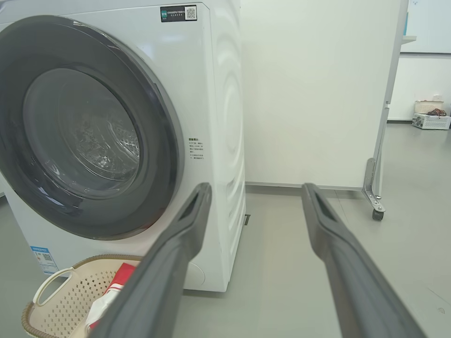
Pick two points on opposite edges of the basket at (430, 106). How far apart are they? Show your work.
True size ≈ 36.2 cm
Edge pixels: (415, 106), (442, 107)
Apparent size = √((442 − 415)² + (107 − 106)²) = 27 px
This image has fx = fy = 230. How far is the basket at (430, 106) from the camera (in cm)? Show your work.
Distance from the camera = focal length × true size / apparent size = 230 × 36.2 / 27 = 308.4 cm
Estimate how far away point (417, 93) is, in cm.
305.0
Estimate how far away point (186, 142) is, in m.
0.500
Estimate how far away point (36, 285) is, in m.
0.768
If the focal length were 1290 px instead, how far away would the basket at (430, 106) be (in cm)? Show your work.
Distance from the camera = focal length × true size / apparent size = 1290 × 36.2 / 27 = 1729.6 cm
